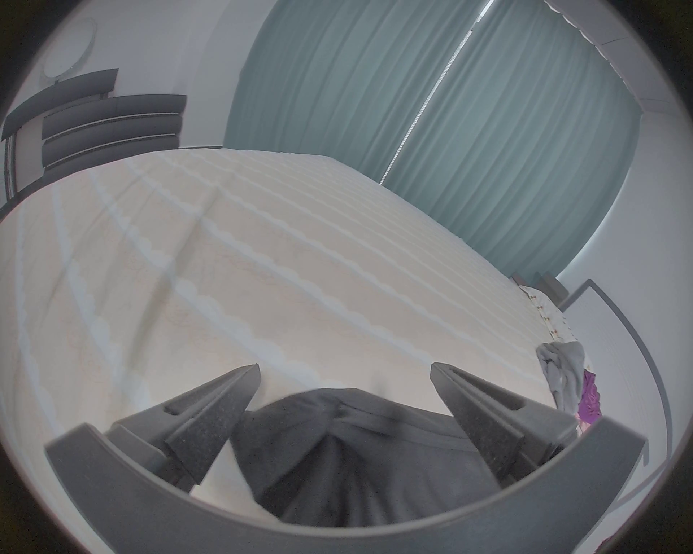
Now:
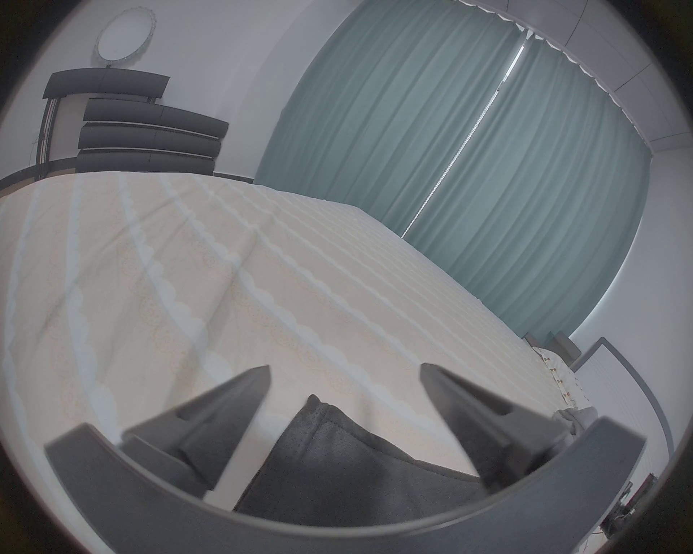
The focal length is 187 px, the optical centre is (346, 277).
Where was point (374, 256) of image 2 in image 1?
[341, 198]
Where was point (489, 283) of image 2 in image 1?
[473, 223]
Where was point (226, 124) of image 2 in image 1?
[184, 97]
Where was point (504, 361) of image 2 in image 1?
[482, 291]
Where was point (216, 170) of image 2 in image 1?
[181, 145]
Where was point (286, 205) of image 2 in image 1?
[249, 162]
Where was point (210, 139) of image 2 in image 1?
[169, 116]
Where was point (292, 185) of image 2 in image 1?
[262, 145]
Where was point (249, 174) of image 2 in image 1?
[216, 142]
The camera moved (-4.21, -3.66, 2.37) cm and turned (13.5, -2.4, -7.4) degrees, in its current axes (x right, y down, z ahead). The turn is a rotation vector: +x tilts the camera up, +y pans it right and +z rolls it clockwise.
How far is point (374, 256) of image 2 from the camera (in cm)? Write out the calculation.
In image 1: (341, 198)
Lens distortion: small
Without the rotation = (341, 198) rotated by (-13.5, 2.4, 7.4) degrees = (356, 246)
Shift in x = 356 - 374 = -18 px
Pixels from centre = 356 - 346 = 10 px
Depth = (focal length * move right - pixels from centre * move ahead) / shift = (187 * (-4.21) - 10 * 2.37) / (-18) = (-787.27 - 23.7) / (-18) = -810.97 / (-18) = 45.1 cm
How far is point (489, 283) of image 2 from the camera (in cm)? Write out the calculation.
In image 1: (473, 223)
Lens distortion: too large to triangulate
Depth by eye ≈ 114.9 cm
